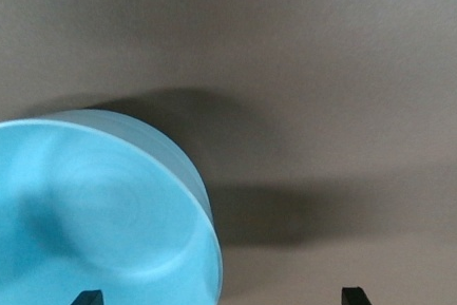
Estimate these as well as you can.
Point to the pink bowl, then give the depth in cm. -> Pink bowl not found.
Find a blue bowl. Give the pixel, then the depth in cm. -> 69,248, 21.2 cm
